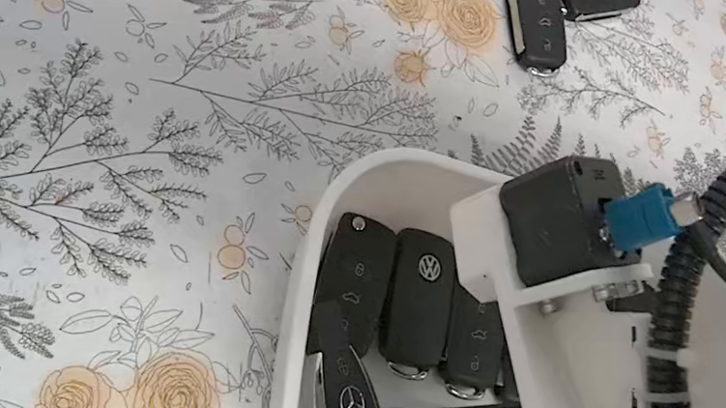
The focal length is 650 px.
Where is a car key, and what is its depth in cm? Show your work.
Position in the image: (422, 284)
Edge pixels: (406, 377), (430, 233)
Apparent size = √((430 − 406)² + (377 − 233)²) = 146 px
True size ≈ 6.9 cm
Depth = focal length × true size / apparent size = 650 × 6.9 / 146 = 30.7 cm
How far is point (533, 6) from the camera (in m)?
0.400
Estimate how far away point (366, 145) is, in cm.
35.3
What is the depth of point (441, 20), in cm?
39.1
